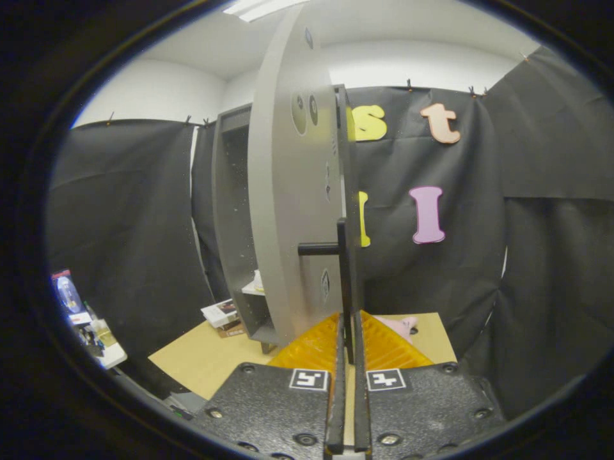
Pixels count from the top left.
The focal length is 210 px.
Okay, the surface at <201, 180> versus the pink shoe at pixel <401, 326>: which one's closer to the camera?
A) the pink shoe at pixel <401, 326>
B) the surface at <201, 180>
A
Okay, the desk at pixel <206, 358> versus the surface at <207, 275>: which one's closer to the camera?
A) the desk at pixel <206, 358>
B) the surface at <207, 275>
A
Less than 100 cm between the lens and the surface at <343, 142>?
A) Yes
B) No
A
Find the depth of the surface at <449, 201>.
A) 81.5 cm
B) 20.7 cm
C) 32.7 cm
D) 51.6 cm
A
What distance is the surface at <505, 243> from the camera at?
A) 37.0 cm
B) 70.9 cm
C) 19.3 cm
B
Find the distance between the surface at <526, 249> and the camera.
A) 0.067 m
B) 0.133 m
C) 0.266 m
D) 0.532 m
D
